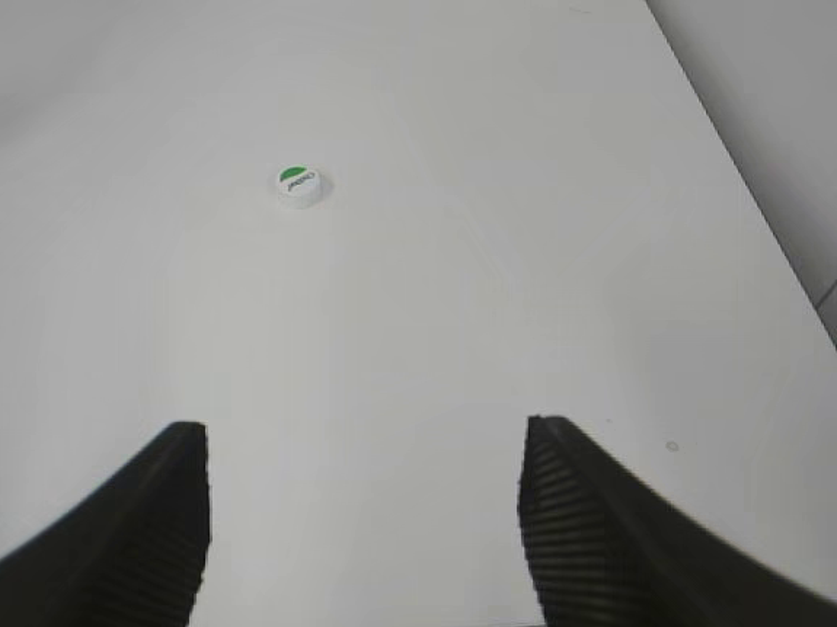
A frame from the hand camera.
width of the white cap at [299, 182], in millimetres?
My estimate is 33 millimetres.
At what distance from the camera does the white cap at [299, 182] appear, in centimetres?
Roughly 54.1 centimetres from the viewpoint.
